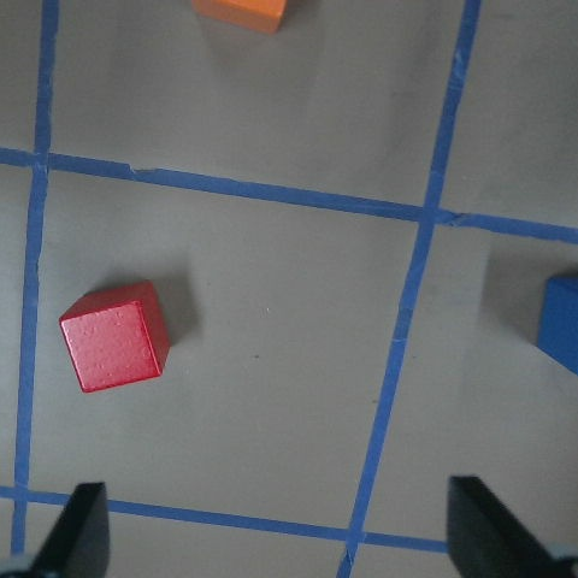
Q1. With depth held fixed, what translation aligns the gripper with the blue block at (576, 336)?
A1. Right: 19 cm and up: 1 cm.

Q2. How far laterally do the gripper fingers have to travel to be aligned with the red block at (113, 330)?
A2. Left: 8 cm.

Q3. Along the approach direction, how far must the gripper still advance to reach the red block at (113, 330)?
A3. Roughly 16 cm.

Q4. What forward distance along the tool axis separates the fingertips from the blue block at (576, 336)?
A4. Roughly 17 cm.

